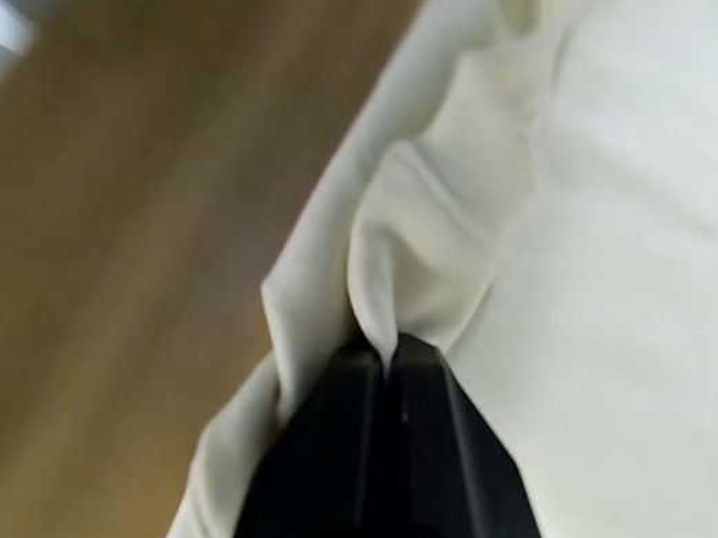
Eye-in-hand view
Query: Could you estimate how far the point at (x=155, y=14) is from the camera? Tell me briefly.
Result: The point at (x=155, y=14) appears at a camera distance of 8.7 cm.
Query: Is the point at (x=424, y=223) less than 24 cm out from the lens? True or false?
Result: True
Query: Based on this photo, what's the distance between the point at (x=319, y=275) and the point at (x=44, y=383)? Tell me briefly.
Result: distance from the point at (x=319, y=275) to the point at (x=44, y=383) is roughly 5.3 cm
